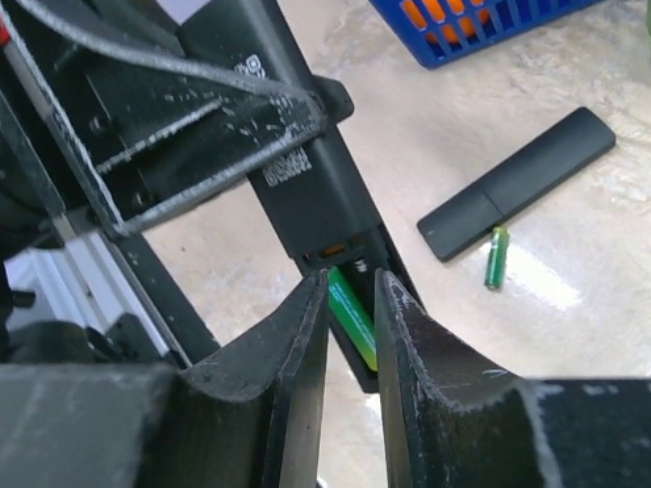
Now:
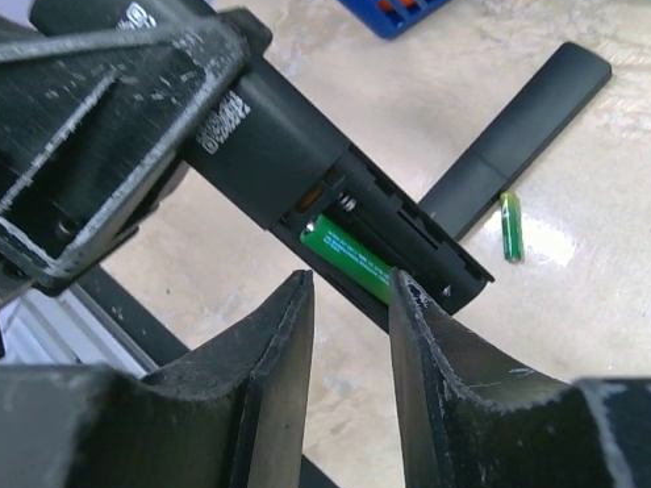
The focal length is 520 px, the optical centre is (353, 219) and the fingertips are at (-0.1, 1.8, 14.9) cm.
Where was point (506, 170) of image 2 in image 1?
[504, 208]
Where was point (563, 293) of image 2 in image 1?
[528, 326]
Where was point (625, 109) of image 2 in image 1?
[619, 178]
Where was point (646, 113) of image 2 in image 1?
[636, 185]
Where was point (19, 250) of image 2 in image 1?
[101, 204]
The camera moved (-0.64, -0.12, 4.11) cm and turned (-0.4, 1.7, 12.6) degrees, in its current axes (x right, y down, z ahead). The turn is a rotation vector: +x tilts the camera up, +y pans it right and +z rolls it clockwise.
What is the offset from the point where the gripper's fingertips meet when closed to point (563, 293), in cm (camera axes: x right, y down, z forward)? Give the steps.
Same point in image 1: (528, 326)
Lens distortion: small
Corrected for the turn = (528, 326) rotated by (0.4, -1.7, -12.6) degrees = (529, 283)
Shift in x = 529 − 563 = -34 px
Pixels from centre = 529 − 353 = 176 px
Depth = (focal length × move right − pixels from centre × move ahead) ÷ shift = (520 × (-0.64) − 176 × 4.11) ÷ (-34) = (-332.8 − 723.36) ÷ (-34) = -1056.16 ÷ (-34) = 31.1 cm
Right of the camera = (x − centre x) × depth ÷ focal length = (563 − 353) × 31.1 ÷ 520 = 12.6 cm
Down from the camera = (y − centre y) × depth ÷ focal length = (293 − 219) × 31.1 ÷ 520 = 4.4 cm
Offset = (right, down, depth) − fingertips = (12.6, 4.4, 31.1) − (-0.1, 1.8, 14.9) = (12.7, 2.6, 16.2) cm
Is that point where the fingertips would close? no
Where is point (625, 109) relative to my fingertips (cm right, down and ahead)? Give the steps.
Same point in image 1: (619, 178)
Lens distortion: small
Corrected for the turn = (619, 178) rotated by (0.4, -1.7, -12.6) degrees = (585, 120)
Shift in x = 585 − 625 = -40 px
Pixels from centre = 585 − 353 = 232 px
Depth = (focal length × move right − pixels from centre × move ahead) ÷ shift = (520 × (-0.64) − 232 × 4.11) ÷ (-40) = (-332.8 − 953.52) ÷ (-40) = -1286.32 ÷ (-40) = 32.2 cm
Right of the camera ≈ 17.0 cm
Down from the camera ≈ -6.9 cm
Offset = (right, down, depth) − fingertips = (17.0, -6.9, 32.2) − (-0.1, 1.8, 14.9) = (17.1, -8.7, 17.3) cm
Is that point where the fingertips would close? no
